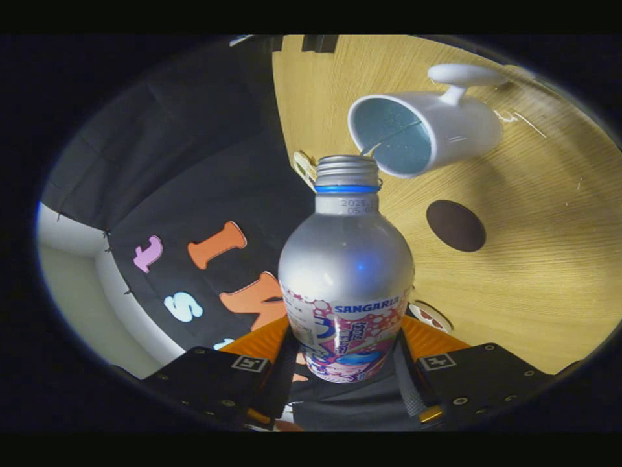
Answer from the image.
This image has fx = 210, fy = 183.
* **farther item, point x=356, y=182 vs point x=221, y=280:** point x=221, y=280
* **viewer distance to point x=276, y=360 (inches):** 3.1
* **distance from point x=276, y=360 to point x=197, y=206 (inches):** 32.8
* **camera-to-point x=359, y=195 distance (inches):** 3.1
